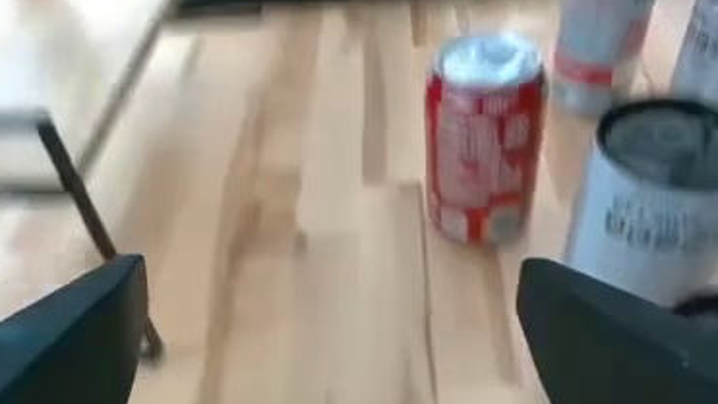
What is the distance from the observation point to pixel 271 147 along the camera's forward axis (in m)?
0.498

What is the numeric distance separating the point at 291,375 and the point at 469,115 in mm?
174

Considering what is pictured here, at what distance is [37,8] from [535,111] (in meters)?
0.319

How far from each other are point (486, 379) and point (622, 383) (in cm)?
27.6

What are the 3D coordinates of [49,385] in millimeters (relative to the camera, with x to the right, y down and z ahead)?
(-35, 21, 67)

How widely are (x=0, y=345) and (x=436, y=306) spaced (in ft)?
1.089

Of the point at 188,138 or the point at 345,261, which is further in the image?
the point at 188,138

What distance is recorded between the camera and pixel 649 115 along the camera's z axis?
25.7 centimetres

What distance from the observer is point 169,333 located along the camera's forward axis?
0.379 meters

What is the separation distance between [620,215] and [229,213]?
278 millimetres

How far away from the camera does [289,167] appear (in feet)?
1.579

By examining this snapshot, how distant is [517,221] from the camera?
399mm

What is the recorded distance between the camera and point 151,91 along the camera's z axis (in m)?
0.566

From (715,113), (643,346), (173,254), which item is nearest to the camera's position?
(643,346)

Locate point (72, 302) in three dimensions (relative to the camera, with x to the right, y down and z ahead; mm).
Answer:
(-38, 14, 80)

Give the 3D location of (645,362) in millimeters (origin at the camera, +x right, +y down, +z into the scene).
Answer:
(34, 19, 81)

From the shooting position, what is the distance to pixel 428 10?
2.066 ft

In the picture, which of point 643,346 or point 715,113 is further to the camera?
point 715,113

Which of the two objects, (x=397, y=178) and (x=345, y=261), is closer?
(x=345, y=261)

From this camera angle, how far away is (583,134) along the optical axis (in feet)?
1.588

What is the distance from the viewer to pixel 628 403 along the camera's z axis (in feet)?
0.278

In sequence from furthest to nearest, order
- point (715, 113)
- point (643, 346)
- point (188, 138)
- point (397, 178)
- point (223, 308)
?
1. point (188, 138)
2. point (397, 178)
3. point (223, 308)
4. point (715, 113)
5. point (643, 346)

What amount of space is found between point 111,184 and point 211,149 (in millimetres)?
85
